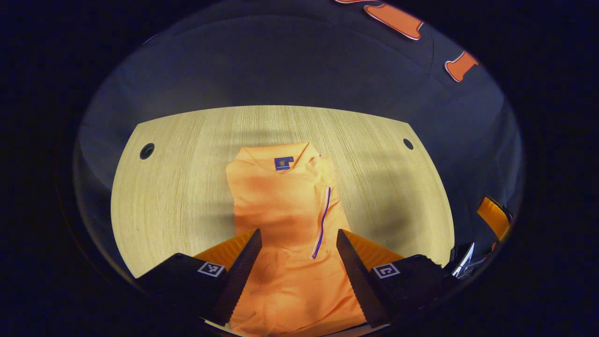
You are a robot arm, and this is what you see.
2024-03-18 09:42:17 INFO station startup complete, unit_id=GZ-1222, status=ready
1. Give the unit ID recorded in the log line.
The unit ID is GZ-1222.
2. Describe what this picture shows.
A fisheye view shows two open gripper jaws over an orange garment laid on a light wooden table, with dark surroundings.
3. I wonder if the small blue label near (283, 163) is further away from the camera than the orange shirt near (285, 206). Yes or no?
yes
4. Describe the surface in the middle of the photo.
It is a light wood-grain tabletop with a round dark hole near each side.
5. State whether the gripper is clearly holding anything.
No, the jaws are open and nothing is clearly held between them.
